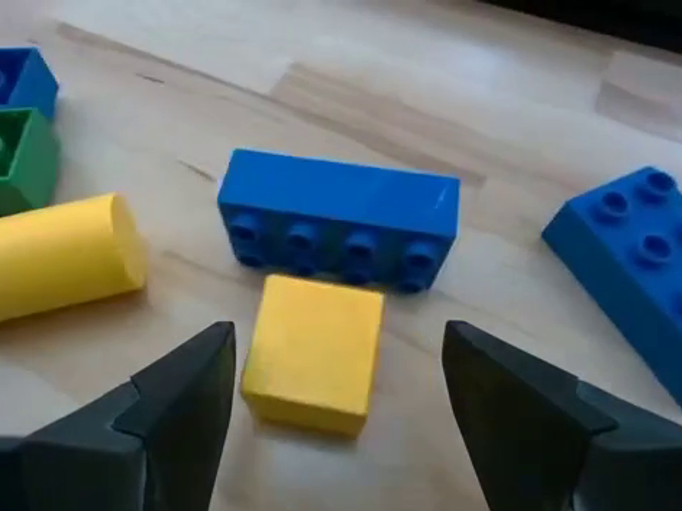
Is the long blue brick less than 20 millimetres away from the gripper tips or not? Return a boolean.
false

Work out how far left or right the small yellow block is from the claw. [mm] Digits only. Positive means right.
-6

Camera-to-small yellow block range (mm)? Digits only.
110

